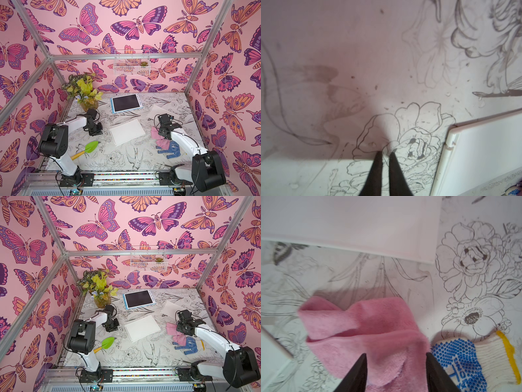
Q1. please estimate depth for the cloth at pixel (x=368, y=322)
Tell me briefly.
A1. The camera is 14.0 cm from the cloth at pixel (x=368, y=322).

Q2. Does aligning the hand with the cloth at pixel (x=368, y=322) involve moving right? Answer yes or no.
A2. no

